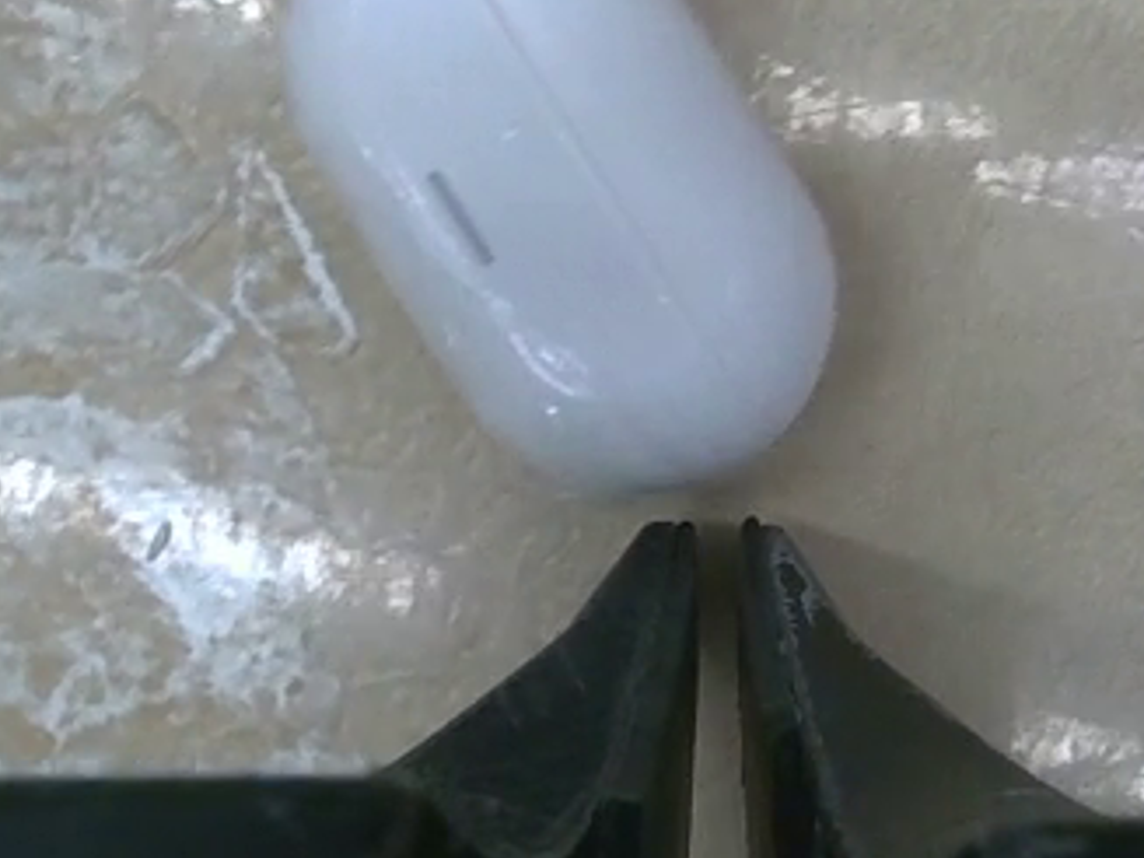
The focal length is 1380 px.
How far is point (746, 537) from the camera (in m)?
0.137
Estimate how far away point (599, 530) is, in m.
0.154
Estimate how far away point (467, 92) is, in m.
0.125
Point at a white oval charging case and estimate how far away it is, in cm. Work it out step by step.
Pixel: (572, 194)
Opposite edges: (390, 277), (723, 65)
Span in the image = sqrt((723 - 390)**2 + (277 - 65)**2) = 395 px
True span ~ 3.8 cm
Distance from the camera = focal length * true span / span in the image = 1380 * 3.8 / 395 = 13.3 cm
